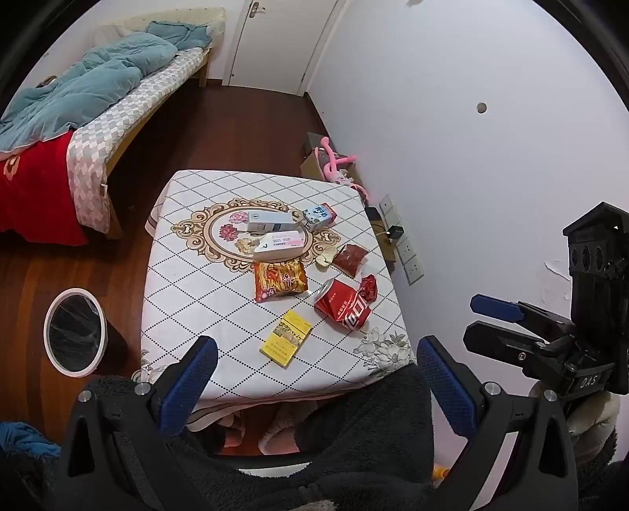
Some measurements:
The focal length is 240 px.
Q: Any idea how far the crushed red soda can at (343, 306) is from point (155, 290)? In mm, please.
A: 365 mm
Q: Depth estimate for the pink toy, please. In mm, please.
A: 1259 mm
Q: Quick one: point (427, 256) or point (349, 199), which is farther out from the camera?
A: point (427, 256)
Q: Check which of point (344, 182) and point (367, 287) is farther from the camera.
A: point (344, 182)
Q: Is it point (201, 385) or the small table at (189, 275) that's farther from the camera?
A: the small table at (189, 275)
